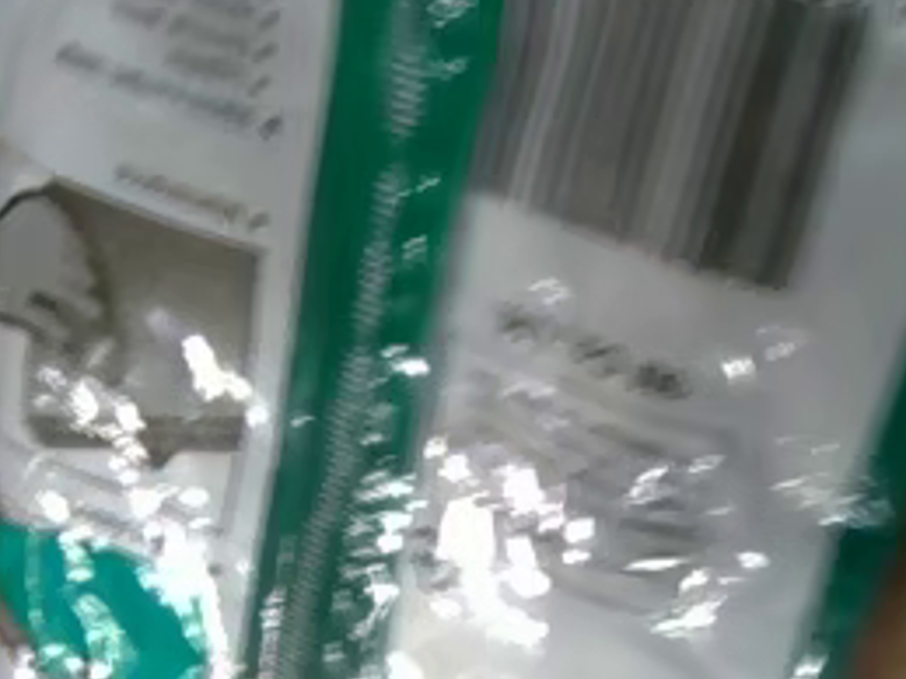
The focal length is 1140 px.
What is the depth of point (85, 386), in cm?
14.8
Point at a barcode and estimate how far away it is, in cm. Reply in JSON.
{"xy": [690, 22], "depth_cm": 10.7}
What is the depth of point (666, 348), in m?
0.115
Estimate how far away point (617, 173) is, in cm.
11.3
